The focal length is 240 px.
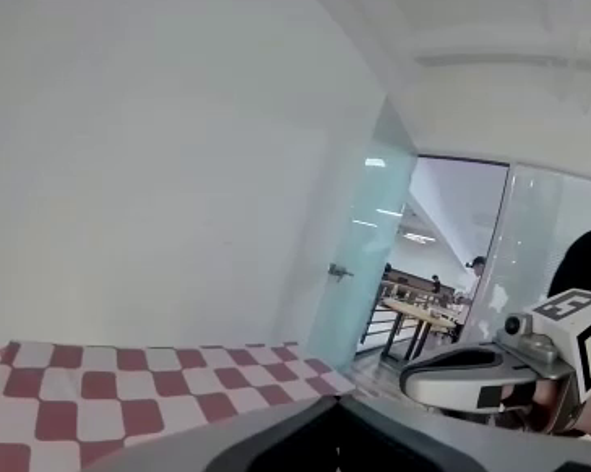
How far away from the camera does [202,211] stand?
112.9 centimetres

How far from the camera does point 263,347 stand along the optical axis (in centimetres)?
71.4

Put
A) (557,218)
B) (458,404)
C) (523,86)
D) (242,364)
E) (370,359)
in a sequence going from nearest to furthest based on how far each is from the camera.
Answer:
(458,404) < (242,364) < (557,218) < (523,86) < (370,359)

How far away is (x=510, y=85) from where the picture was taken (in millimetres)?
1723

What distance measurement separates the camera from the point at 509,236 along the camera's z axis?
1.591 m

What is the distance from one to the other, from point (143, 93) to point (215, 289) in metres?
0.925

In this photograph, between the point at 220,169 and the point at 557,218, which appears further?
the point at 557,218

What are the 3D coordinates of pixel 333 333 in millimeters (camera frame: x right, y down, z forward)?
(295, 782, 1845)

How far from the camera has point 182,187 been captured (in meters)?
1.051

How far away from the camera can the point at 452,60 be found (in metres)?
2.113

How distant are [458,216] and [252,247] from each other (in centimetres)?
207.4

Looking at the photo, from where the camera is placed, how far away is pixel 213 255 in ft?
3.929

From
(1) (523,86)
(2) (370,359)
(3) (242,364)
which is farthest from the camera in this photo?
(2) (370,359)

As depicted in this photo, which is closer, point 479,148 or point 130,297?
point 130,297

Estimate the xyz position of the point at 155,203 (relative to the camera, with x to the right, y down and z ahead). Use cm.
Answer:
(-58.2, -14.5, 98.6)

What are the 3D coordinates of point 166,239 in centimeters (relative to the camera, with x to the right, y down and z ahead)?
(-56.1, 0.3, 103.9)

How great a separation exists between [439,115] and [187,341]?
287.6cm

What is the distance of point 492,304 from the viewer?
1569 mm

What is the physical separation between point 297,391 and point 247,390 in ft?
0.402

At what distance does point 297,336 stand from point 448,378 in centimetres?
165.9

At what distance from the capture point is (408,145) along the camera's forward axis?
6.950 ft

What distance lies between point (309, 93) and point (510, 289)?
2082mm

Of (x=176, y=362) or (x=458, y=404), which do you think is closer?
(x=458, y=404)
